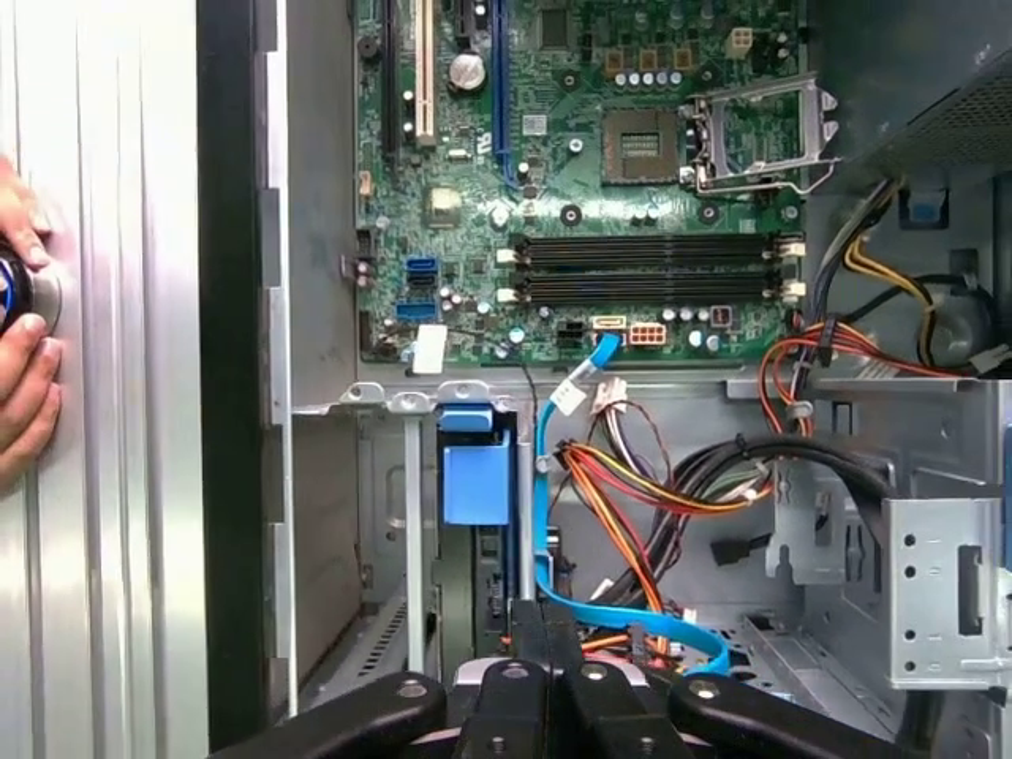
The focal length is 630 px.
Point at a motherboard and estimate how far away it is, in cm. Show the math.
Position in the image: (560, 196)
Edge pixels: (358, 183), (794, 183)
Span in pixels = 794 − 358 = 436 px
Physical span ≈ 23.4 cm
Distance from the camera = focal length × physical span ÷ span in pixels = 630 × 23.4 ÷ 436 = 33.8 cm
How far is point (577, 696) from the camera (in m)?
0.11
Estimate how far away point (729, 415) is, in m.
0.35
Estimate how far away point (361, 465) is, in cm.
36.8
